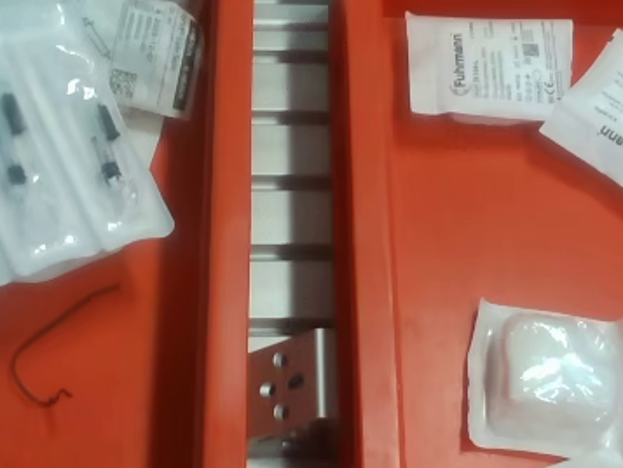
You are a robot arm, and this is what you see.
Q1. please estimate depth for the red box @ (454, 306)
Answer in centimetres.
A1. 50.6 cm

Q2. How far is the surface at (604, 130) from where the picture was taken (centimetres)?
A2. 53.0 cm

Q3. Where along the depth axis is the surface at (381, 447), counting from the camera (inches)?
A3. 15.4 in

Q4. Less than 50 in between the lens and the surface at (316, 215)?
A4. Yes

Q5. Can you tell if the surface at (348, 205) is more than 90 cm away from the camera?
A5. No

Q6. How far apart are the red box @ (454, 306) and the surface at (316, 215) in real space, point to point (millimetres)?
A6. 82 mm

